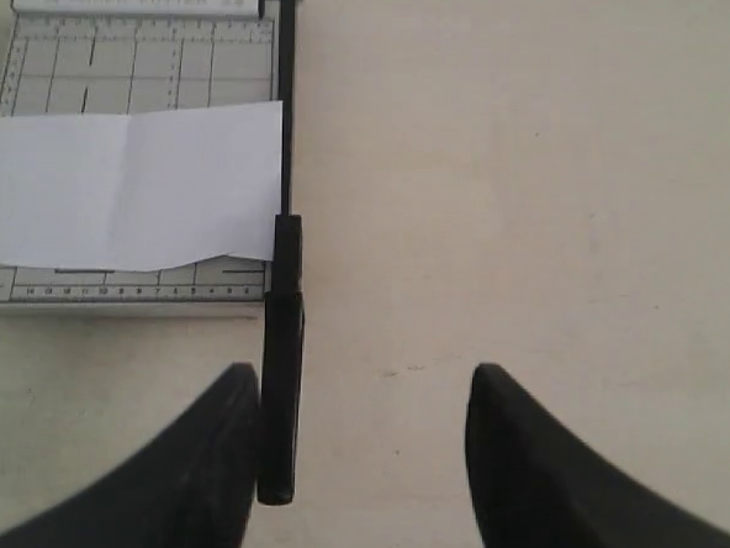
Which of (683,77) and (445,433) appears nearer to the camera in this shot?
(445,433)

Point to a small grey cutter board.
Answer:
[139,61]

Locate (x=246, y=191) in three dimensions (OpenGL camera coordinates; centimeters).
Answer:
(-7.1, 4.9, -36.0)

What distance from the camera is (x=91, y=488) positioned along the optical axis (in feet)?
0.253

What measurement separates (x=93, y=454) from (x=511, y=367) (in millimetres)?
250

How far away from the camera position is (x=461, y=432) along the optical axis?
0.368 m

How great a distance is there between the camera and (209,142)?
1.235 feet

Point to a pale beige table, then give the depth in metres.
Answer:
(557, 159), 0.424 metres

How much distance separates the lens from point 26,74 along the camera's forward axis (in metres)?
0.389

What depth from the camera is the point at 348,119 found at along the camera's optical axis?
429 mm

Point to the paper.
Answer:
(127, 184)

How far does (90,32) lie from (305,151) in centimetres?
16.0

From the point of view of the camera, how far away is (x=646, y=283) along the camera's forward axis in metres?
0.399

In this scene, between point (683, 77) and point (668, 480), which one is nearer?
point (668, 480)

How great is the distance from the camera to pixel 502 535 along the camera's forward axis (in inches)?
3.96

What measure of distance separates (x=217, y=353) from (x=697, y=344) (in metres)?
0.298

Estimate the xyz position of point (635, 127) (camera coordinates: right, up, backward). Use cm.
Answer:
(19.4, 10.5, -43.3)

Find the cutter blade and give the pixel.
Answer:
(282, 332)

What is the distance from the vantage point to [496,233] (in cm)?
40.6

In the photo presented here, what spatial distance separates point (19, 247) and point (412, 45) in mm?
298

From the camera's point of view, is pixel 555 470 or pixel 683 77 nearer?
pixel 555 470
